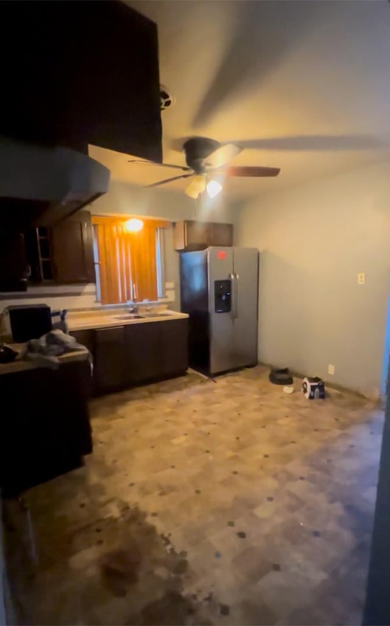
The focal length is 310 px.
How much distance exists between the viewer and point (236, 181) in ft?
11.8

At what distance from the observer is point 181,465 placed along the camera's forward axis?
2.29 m

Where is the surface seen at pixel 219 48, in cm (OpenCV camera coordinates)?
(11, -123, 147)

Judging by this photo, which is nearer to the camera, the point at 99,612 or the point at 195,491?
the point at 99,612

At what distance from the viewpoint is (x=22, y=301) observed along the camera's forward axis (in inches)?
133

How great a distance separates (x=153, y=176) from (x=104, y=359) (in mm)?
2059

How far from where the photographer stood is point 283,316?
4.18 m

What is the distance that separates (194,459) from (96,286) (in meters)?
2.36

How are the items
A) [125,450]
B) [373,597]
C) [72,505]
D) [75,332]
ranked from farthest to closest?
[75,332] > [125,450] > [72,505] > [373,597]

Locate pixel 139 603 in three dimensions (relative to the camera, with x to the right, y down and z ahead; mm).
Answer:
(-237, 1250, 1353)

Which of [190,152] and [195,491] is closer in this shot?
[195,491]

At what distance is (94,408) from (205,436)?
1263 millimetres

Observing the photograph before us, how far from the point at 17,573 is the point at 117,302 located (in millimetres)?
2871

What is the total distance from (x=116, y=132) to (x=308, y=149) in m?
2.26

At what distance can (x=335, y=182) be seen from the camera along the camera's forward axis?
3.43 meters

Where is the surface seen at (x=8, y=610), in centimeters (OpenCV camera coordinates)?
(-75, 120, 127)

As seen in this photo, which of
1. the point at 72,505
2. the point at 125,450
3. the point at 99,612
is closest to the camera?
the point at 99,612

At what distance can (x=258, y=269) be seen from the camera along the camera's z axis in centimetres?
441

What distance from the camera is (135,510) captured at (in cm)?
188

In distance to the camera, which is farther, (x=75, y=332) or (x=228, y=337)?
(x=228, y=337)

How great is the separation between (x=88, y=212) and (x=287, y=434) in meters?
3.01

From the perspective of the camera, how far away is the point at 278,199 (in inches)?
161

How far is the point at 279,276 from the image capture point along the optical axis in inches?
164
